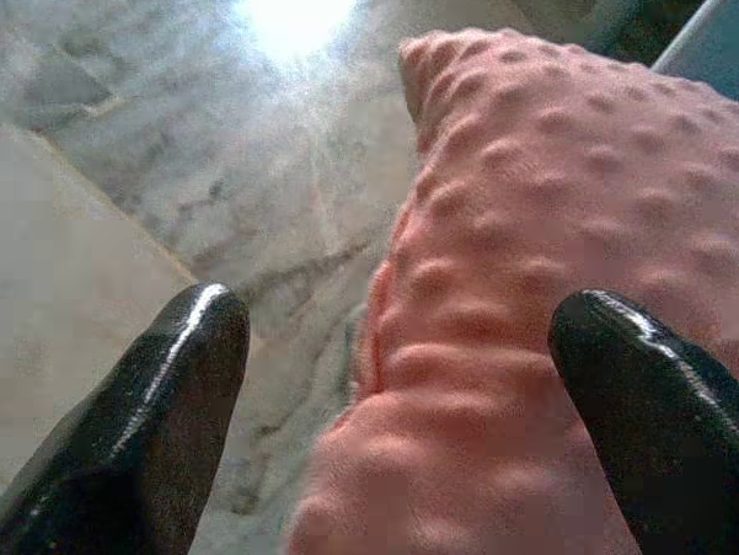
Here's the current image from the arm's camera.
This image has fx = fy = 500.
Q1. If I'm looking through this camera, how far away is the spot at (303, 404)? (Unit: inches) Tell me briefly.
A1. 18.6 inches.

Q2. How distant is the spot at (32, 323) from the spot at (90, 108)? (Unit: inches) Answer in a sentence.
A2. It's about 10.4 inches.

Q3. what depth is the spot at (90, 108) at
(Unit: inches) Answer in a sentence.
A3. The depth is 22.2 inches.

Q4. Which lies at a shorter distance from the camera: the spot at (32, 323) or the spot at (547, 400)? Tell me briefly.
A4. the spot at (547, 400)

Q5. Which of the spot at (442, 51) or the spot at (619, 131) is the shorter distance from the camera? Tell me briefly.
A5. The spot at (619, 131), I think.

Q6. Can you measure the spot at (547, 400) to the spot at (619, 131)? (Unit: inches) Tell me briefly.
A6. About 3.7 inches apart.

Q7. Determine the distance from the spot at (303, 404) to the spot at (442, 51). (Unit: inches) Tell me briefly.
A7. 13.6 inches

